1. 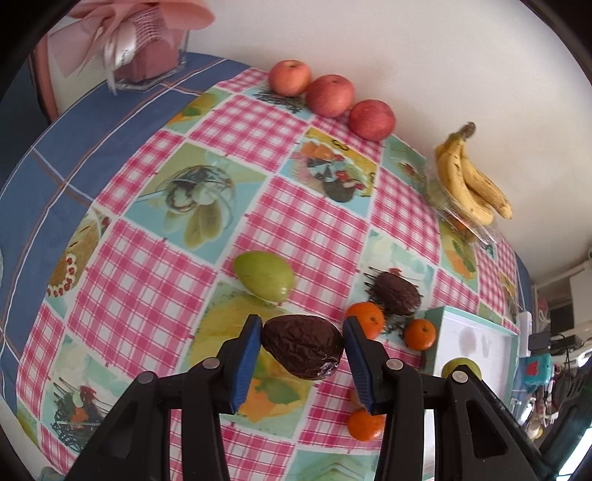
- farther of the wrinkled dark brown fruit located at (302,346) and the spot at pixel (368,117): spot at pixel (368,117)
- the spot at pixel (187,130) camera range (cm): 22.3
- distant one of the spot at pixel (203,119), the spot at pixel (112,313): spot at pixel (203,119)
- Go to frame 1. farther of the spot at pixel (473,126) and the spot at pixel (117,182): spot at pixel (473,126)
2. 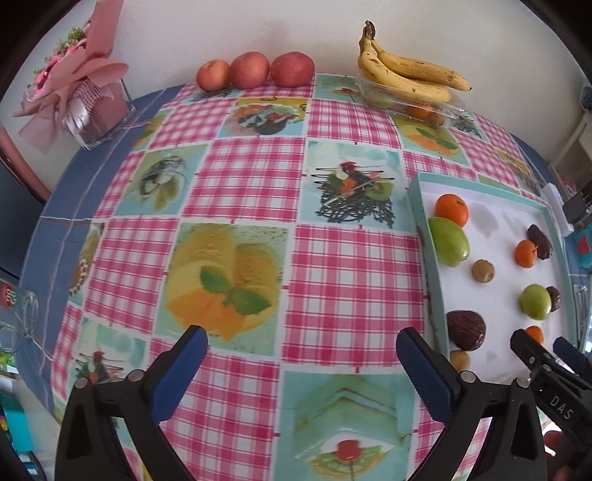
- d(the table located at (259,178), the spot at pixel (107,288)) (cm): 21.2
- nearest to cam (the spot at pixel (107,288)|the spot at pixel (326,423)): spot at pixel (326,423)
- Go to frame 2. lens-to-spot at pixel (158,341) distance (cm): 16.6
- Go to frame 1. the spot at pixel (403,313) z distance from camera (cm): 21.3
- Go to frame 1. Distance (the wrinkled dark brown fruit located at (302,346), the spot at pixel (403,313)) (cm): 15.4
